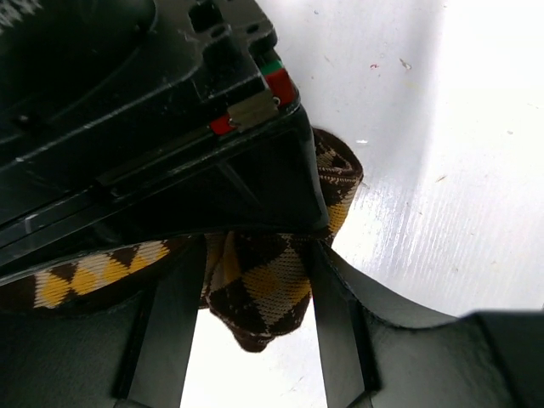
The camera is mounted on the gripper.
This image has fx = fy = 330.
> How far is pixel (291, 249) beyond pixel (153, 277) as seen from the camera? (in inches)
1.9 inches
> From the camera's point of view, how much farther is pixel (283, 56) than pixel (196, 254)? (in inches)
1.1 inches
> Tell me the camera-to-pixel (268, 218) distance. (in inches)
5.0 inches
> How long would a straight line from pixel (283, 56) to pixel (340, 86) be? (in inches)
1.2 inches
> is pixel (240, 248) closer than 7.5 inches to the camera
Yes
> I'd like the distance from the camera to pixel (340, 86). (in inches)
6.2 inches
